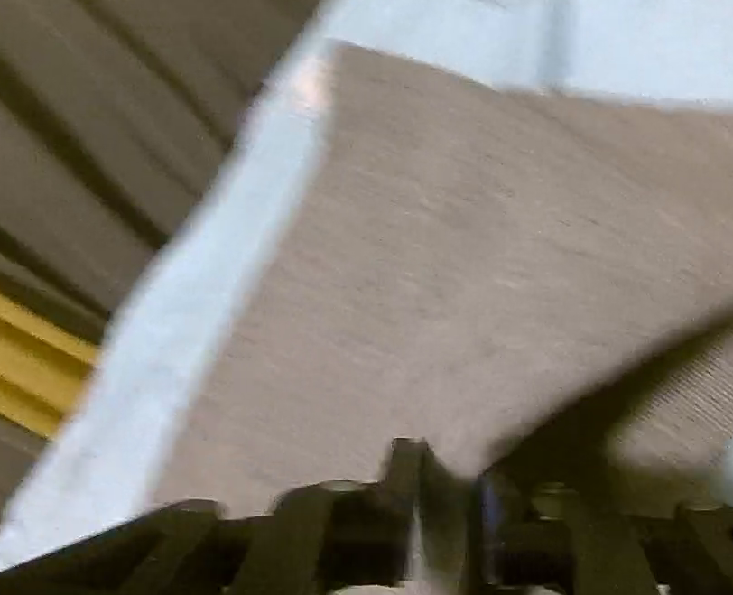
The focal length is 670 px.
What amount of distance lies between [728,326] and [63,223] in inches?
46.47

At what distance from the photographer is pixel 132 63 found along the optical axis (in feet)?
3.62

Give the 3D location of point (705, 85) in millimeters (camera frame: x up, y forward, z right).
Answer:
(80, 217, 123)

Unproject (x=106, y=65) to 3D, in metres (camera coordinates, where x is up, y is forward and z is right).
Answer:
(0.407, 1.084, -0.469)

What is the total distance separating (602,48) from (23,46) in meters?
1.07

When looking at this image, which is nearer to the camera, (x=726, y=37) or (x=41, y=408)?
(x=726, y=37)

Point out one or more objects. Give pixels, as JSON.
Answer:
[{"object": "pants", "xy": [480, 246]}]

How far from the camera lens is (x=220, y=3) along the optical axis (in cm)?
112.4

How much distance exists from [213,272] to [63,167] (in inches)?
31.72

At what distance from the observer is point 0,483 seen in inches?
45.46

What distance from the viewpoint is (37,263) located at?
112.8 centimetres

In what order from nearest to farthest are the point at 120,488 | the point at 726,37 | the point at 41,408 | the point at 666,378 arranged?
the point at 666,378, the point at 726,37, the point at 120,488, the point at 41,408

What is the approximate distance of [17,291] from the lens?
109.5 cm

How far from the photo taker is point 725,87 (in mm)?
209

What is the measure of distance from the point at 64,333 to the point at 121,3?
23.19 inches

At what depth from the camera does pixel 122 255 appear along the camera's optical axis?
119.9 centimetres

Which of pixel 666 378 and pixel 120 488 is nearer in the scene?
pixel 666 378

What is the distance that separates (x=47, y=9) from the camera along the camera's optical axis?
100.0 cm
